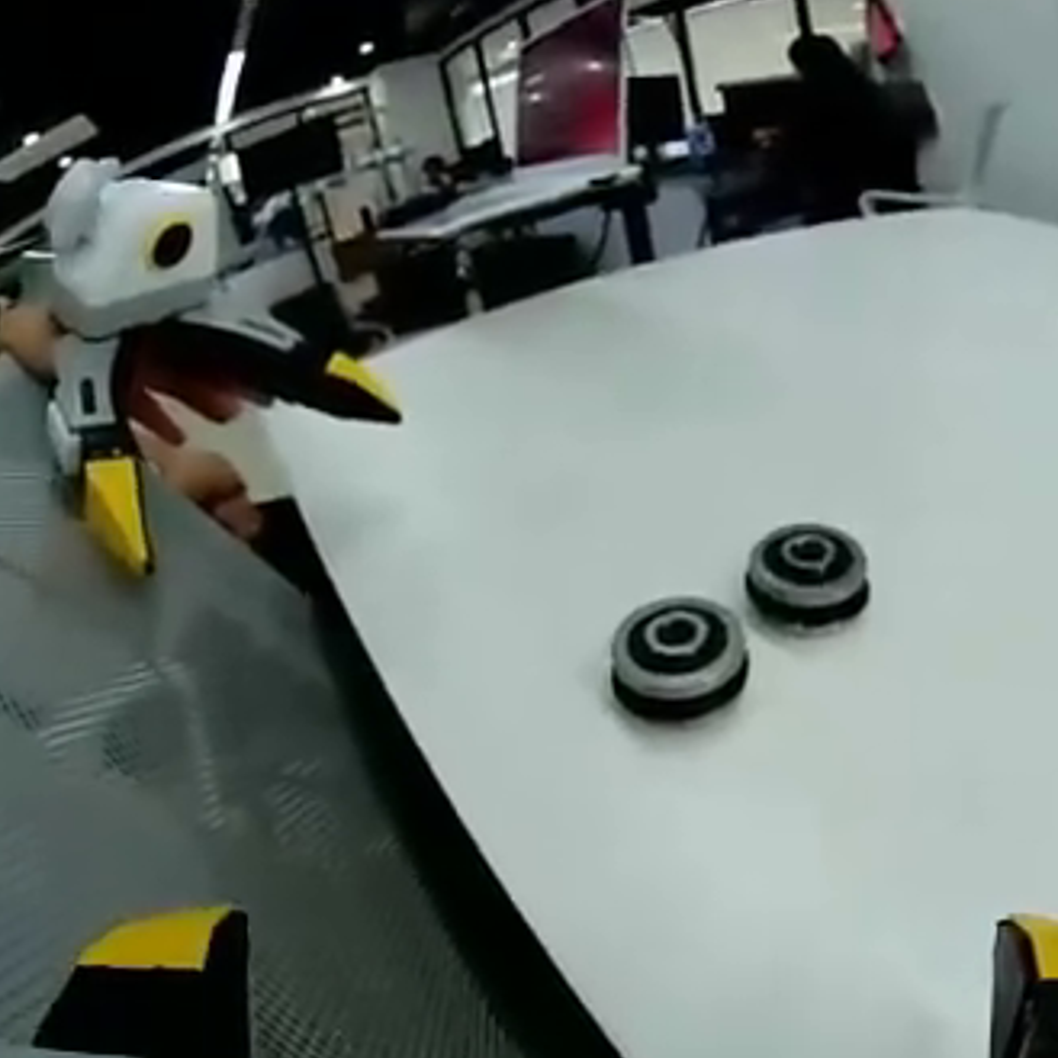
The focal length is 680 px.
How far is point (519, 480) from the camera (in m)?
0.344
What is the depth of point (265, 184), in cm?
261.9
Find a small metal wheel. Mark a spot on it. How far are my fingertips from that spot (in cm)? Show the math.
Where the fingertips would meet: at (641, 902), depth ≈ 12.5 cm
Small metal wheel: at (683, 654), depth ≈ 20.0 cm
Forward = object depth − fingertip depth = 20.0 − 12.5 = 7.5 cm
Right of the fingertips ≈ 1.4 cm
Down from the fingertips ≈ -4.3 cm
Distance = √(forward² + right² + down²) = √(7.5² + 1.4² + (-4.3)²) = 8.8 cm
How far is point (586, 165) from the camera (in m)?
0.712
